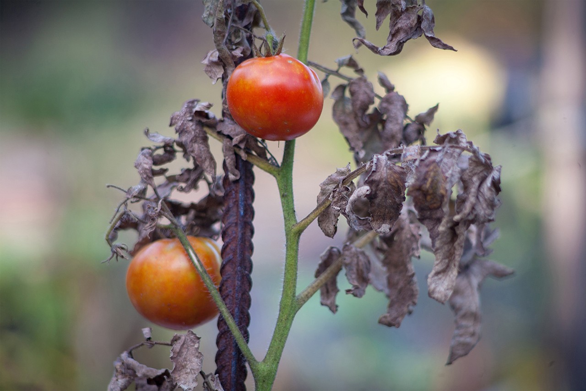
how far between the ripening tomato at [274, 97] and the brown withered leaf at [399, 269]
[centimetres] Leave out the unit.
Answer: 15.7
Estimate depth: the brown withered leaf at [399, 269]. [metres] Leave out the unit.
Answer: 0.534
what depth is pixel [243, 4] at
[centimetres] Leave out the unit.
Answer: 51.8
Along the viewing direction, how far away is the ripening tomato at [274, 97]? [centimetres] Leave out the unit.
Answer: 46.2
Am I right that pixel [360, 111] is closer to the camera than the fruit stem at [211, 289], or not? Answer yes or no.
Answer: No.
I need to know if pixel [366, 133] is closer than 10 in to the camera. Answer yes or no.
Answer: No.
